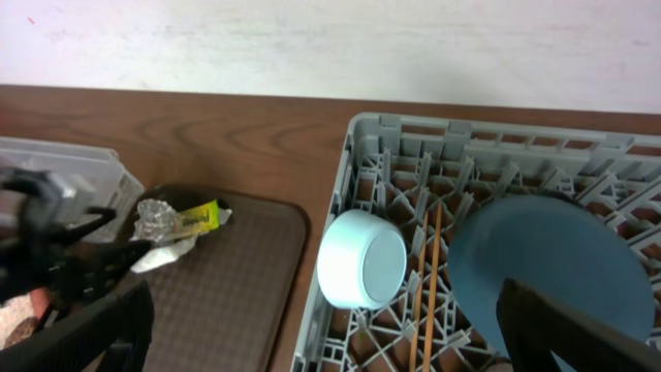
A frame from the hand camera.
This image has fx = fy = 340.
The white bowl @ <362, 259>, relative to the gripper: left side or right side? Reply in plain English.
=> Right, I think.
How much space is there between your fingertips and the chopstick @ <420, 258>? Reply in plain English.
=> About 0.381 m.
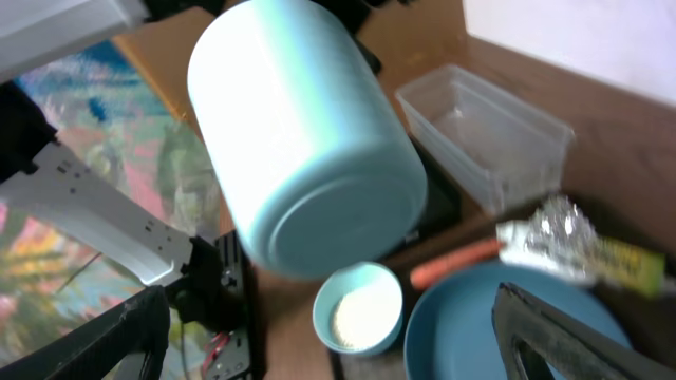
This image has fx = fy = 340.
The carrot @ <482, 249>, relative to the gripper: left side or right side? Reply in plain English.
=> Right, I think.
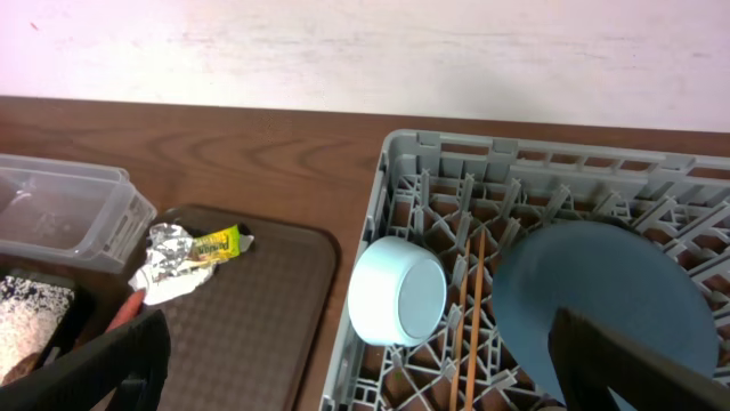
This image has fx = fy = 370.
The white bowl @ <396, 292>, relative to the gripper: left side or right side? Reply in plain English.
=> Right, I think.
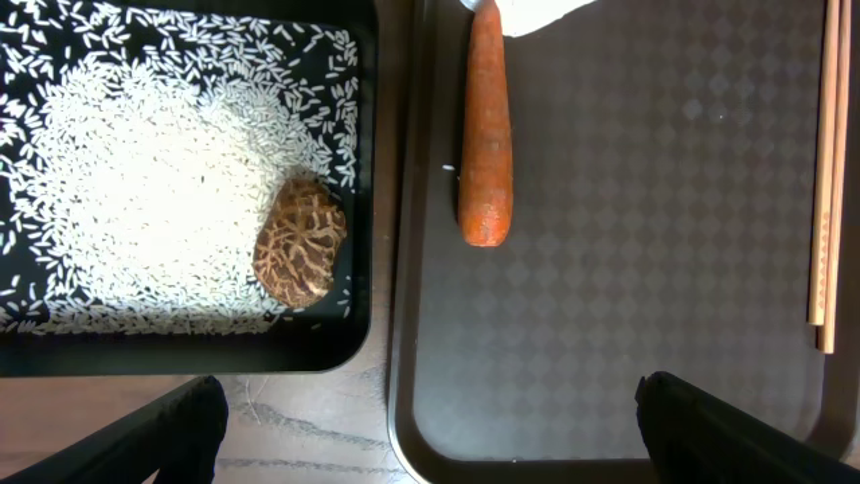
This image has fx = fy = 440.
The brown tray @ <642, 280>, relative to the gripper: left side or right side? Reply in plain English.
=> Right, I think.
